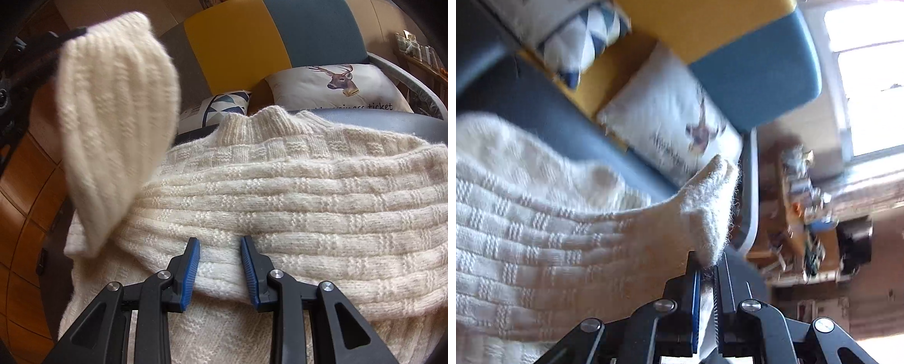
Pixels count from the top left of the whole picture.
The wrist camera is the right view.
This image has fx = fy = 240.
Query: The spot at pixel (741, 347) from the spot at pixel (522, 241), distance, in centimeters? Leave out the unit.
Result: 19.0
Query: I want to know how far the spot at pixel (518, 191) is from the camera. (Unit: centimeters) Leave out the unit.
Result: 17.6
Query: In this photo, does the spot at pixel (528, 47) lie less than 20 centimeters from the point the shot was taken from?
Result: no
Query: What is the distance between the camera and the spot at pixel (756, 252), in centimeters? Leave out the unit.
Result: 126.7
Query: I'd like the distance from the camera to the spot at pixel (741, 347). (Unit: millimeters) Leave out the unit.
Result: 58
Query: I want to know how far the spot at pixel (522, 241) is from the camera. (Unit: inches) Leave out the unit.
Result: 6.6
